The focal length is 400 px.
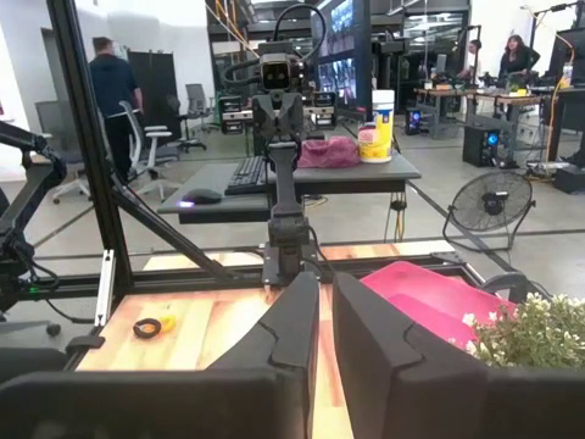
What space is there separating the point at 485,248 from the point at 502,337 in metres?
2.738

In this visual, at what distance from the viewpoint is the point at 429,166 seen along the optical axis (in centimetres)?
494.6

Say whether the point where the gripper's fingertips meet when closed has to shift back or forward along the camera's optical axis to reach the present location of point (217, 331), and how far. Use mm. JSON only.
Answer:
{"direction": "forward", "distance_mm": 594}

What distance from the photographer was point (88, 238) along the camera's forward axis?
3312 millimetres

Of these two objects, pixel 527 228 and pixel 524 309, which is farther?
pixel 527 228

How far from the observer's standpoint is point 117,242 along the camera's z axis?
31.30 inches

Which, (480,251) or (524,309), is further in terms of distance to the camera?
(480,251)

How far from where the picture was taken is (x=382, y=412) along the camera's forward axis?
71 millimetres

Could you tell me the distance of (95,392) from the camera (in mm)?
35

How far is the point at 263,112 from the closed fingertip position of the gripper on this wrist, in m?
0.510

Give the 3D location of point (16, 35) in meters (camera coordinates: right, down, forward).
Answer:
(-3.080, -2.049, 4.356)

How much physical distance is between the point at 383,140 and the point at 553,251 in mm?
2251

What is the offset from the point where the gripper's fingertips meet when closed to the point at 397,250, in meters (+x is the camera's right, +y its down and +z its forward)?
(0.245, 0.056, 0.849)

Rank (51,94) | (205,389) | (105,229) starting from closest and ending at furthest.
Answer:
(205,389), (105,229), (51,94)

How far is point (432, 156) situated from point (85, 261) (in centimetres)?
437.4

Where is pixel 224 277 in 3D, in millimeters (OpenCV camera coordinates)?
(-144, 123, 841)

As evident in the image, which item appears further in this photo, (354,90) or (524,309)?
(354,90)

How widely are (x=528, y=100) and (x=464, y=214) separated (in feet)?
8.004

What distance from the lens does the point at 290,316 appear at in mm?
77

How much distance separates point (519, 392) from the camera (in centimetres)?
3.6

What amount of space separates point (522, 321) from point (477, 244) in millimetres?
2770

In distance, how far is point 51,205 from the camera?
14.028ft

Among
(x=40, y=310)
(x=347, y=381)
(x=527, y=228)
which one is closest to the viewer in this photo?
(x=347, y=381)

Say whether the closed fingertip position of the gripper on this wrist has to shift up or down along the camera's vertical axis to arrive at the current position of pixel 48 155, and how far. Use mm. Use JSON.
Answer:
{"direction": "up", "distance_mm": 160}

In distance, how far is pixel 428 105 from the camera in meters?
6.407

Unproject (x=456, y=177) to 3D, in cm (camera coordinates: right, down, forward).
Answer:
(185.1, -47.6, 447.9)

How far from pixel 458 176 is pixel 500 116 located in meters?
1.185
